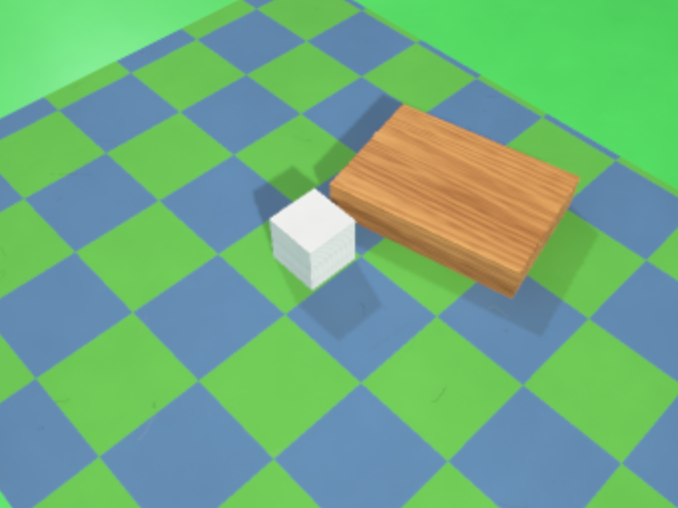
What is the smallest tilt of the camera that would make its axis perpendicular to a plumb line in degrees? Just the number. 51
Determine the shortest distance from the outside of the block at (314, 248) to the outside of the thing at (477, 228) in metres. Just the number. 0.014
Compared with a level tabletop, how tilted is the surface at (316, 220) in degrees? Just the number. 0
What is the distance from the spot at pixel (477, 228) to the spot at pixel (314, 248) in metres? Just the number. 0.088
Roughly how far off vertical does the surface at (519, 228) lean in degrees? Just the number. 90
